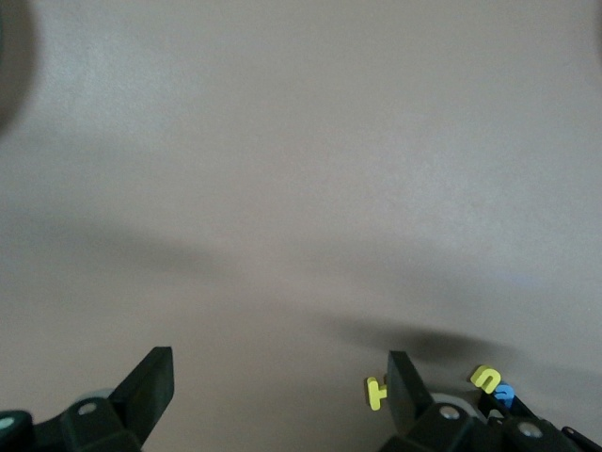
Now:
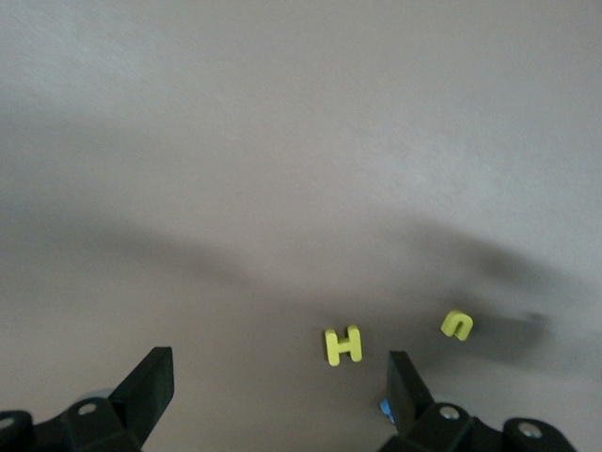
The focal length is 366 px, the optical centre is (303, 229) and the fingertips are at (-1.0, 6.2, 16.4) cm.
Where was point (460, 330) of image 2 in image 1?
[489, 383]
